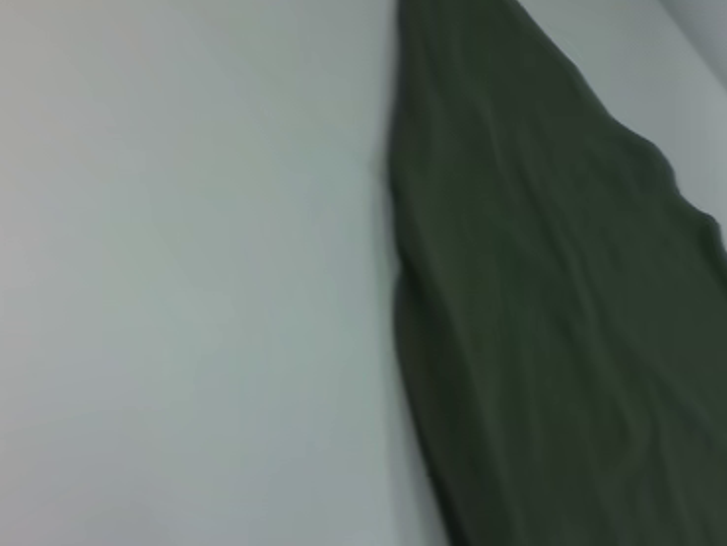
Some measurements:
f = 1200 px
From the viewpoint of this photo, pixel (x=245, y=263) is 30.6 centimetres away.
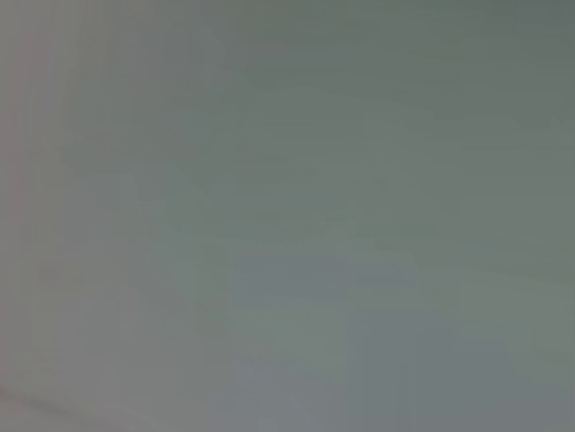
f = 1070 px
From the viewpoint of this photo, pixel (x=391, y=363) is 38.4 centimetres away.
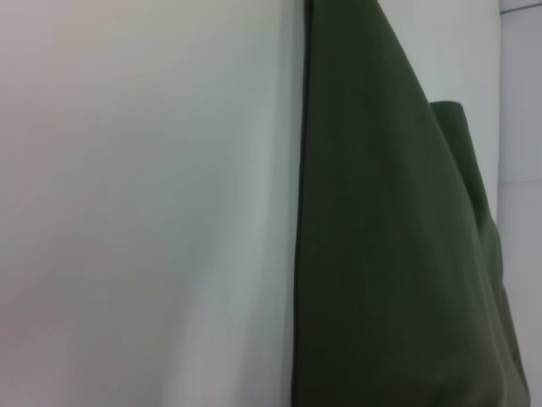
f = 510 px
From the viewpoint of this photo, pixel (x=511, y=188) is 85.8 centimetres away.
